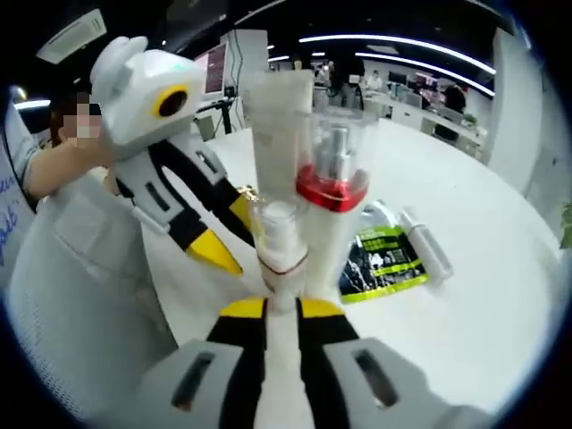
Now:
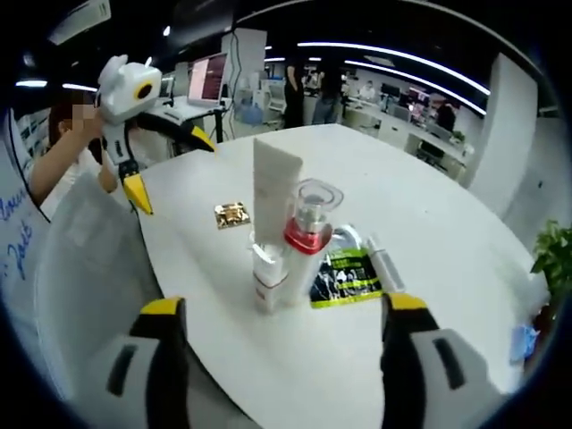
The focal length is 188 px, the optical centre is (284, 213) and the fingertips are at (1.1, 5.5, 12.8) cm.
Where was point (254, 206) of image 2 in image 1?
[255, 163]
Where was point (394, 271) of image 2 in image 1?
[438, 250]
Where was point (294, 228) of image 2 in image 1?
[311, 174]
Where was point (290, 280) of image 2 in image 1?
[310, 262]
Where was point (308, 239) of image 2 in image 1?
[334, 187]
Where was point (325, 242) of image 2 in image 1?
[360, 195]
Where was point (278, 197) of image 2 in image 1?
[285, 139]
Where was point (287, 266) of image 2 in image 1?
[304, 237]
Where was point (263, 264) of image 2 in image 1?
[268, 235]
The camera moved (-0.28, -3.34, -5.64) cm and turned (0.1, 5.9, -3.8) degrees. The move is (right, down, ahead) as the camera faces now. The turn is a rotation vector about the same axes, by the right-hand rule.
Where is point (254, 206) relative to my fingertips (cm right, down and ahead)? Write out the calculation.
In image 1: (255, 163)
Lens distortion: small
Corrected for the turn = (255, 163) rotated by (-0.1, -5.9, 3.8) degrees = (238, 160)
Disparity in y = 160 − 206 = -46 px
Pixels from centre = 160 − 213 = -53 px
Depth = (focal length × move down − pixels from centre × move ahead) / disparity = (188 × (-3.34) − (-53) × (-5.64)) / (-46) = (-627.92 − 298.92) / (-46) = -926.84 / (-46) = 20.1 cm
Right of the camera = (x − centre x) × depth / focal length = (254 − 284) × 20.1 / 188 = -3.2 cm
Down from the camera = (y − centre y) × depth / focal length = (206 − 213) × 20.1 / 188 = -0.7 cm
Offset = (right, down, depth) − fingertips = (-3.2, -0.7, 20.1) − (1.1, 5.5, 12.8) = (-4.3, -6.2, 7.3) cm
Is that point where the fingertips would close? no
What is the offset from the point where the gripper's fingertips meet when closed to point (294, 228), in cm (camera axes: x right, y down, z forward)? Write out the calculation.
In image 1: (311, 174)
Lens distortion: small
Corrected for the turn = (311, 174) rotated by (-0.1, -5.9, 3.8) degrees = (294, 176)
Disparity in y = 176 − 228 = -52 px
Pixels from centre = 176 − 213 = -37 px
Depth = (focal length × move down − pixels from centre × move ahead) / disparity = (188 × (-3.34) − (-37) × (-5.64)) / (-52) = (-627.92 − 208.68) / (-52) = -836.6 / (-52) = 16.1 cm
Right of the camera = (x − centre x) × depth / focal length = (294 − 284) × 16.1 / 188 = 0.9 cm
Down from the camera = (y − centre y) × depth / focal length = (228 − 213) × 16.1 / 188 = 1.3 cm
Offset = (right, down, depth) − fingertips = (0.9, 1.3, 16.1) − (1.1, 5.5, 12.8) = (-0.2, -4.2, 3.3) cm
Is that point where the fingertips would close? no
